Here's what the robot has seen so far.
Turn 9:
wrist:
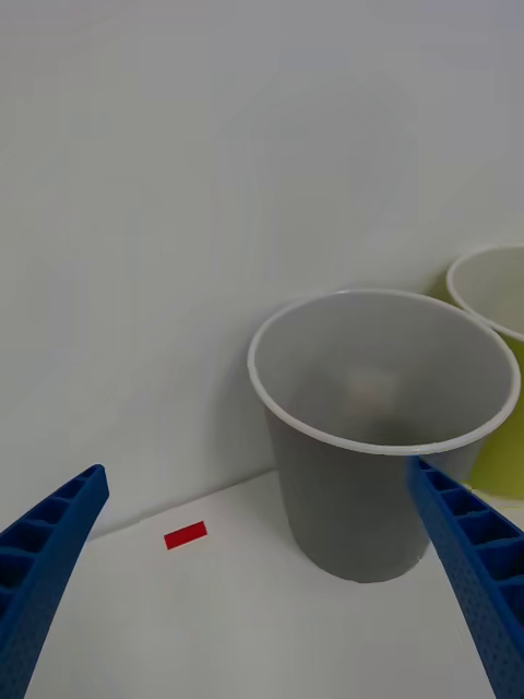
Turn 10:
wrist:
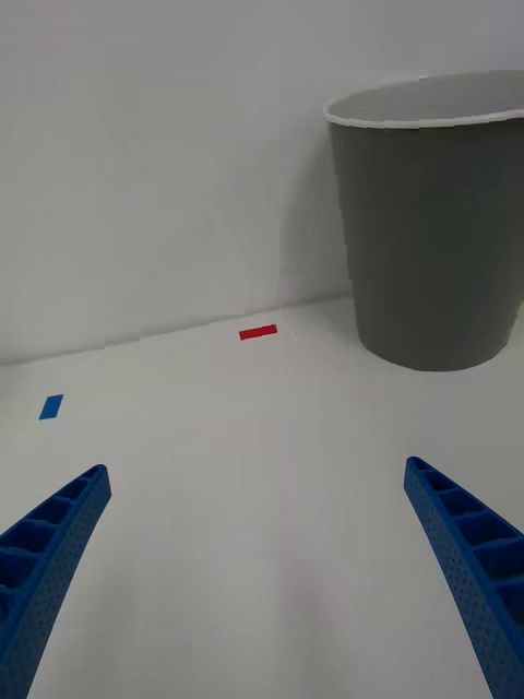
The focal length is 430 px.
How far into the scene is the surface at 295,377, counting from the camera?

Estimated at 44.4 cm.

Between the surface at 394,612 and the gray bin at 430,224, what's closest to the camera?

The surface at 394,612 sits closer.

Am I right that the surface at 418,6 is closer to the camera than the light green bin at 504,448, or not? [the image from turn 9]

Yes.

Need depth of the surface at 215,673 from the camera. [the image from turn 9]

37.0 cm, roughly.

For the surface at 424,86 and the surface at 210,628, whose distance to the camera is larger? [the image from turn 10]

The more distant is the surface at 424,86.

